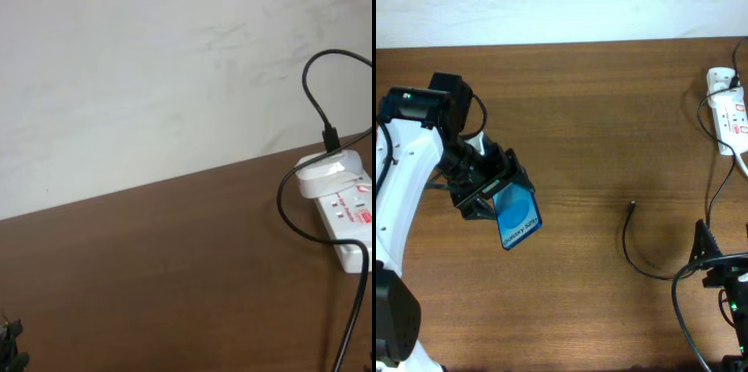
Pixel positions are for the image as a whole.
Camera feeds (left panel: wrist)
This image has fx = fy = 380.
What is the depth value of the socket seen at (362, 212) (centimetres)? Format: JSON Answer: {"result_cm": 37.0}
The socket seen at (362, 212) sits on which side of the fingers, left or right? Format: JSON Answer: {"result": "right"}
